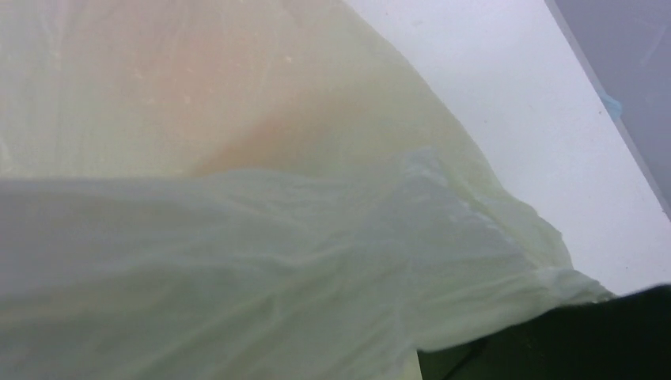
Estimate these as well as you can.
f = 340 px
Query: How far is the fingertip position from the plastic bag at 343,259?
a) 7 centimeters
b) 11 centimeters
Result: a) 7 centimeters
